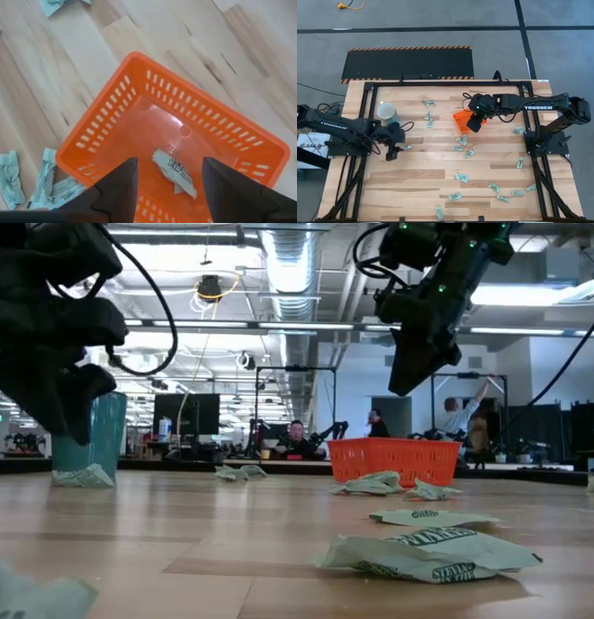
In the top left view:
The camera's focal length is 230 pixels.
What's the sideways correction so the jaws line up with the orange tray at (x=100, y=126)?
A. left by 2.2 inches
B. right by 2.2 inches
A.
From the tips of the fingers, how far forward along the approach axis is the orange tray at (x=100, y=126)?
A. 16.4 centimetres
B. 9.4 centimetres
B.
